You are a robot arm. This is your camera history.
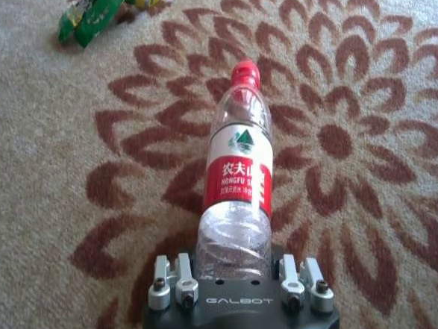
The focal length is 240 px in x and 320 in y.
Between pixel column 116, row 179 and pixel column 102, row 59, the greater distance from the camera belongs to pixel column 102, row 59.
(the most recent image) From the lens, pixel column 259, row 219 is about 176 mm away.
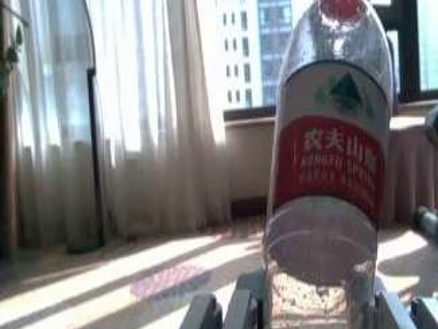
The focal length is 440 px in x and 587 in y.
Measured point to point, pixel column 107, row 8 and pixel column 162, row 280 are 1413 mm apart.
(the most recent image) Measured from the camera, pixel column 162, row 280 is 2108 mm away.
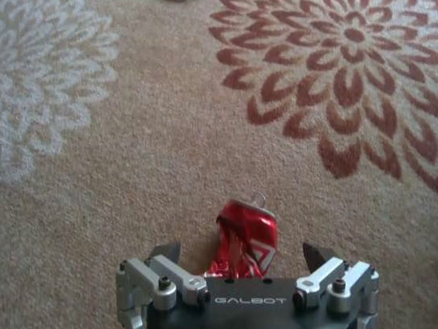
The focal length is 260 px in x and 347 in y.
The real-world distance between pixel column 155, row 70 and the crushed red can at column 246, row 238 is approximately 292 mm.
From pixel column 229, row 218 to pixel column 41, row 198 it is 225 mm.
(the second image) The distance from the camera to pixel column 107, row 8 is 2842 mm.
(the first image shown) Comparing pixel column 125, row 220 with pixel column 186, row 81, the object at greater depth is pixel column 186, row 81.
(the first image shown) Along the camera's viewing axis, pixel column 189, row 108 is 302 mm out.
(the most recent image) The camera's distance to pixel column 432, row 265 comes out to 261 mm.
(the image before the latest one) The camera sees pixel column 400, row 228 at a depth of 2263 mm.
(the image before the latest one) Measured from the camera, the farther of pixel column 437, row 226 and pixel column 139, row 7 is pixel column 139, row 7.
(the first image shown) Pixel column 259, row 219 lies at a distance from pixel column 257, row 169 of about 32 mm.
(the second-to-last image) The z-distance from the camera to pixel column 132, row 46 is 2844 mm.
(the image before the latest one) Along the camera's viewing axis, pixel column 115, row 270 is 2344 mm out.
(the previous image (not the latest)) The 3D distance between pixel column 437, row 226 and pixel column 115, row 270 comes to 1613 mm.
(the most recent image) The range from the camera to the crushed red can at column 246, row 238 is 241 mm.
